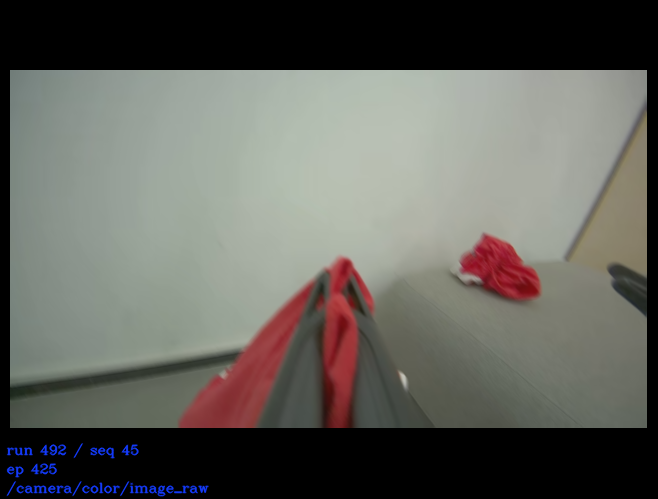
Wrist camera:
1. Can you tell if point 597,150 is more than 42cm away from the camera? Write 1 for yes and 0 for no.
1
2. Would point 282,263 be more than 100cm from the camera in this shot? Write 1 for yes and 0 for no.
0
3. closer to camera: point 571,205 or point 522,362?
Checking point 571,205 against point 522,362, the one with less depth is point 522,362.
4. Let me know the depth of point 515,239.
The estimated depth of point 515,239 from the camera is 105.7cm.
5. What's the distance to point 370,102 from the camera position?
The camera is separated from point 370,102 by 55.5cm.
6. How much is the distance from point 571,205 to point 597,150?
Straight-line distance, point 571,205 to point 597,150: 26.1cm.
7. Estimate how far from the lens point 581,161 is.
Relative to the camera, point 581,161 sits at a depth of 101.6cm.
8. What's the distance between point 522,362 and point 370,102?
The vector from point 522,362 to point 370,102 has a length of 61.7cm.
